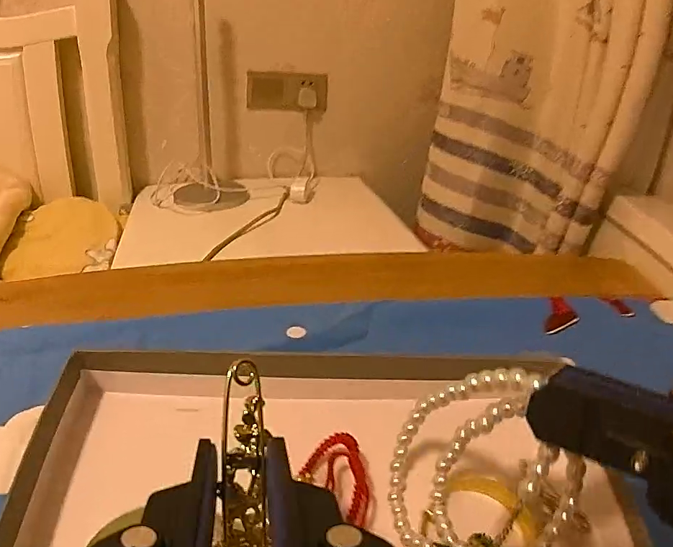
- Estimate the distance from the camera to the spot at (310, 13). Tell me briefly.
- Roughly 84.2 centimetres.
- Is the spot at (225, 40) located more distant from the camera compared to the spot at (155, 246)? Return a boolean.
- True
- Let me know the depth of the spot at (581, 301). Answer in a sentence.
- The spot at (581, 301) sits about 38.2 centimetres away.
